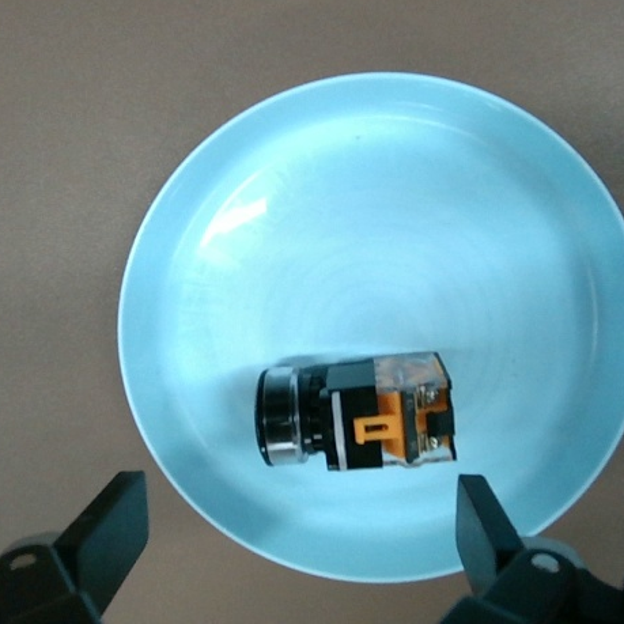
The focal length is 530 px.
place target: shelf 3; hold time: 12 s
How far must the jaws travel forward to reach the level of the switch at (358,415)? I need it in inches. -> 0.5 inches.
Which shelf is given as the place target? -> The place target is shelf 3.
Which way should the end effector shift to line up with the switch at (358,415), left or right? -> Right.
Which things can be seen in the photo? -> A round plate, a push-button style switch, two gripper fingers and a plain brownish surface are in view.
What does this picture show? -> A black and orange electrical switch lies on a round light blue plate, with two dark gripper fingers at the bottom of the view.
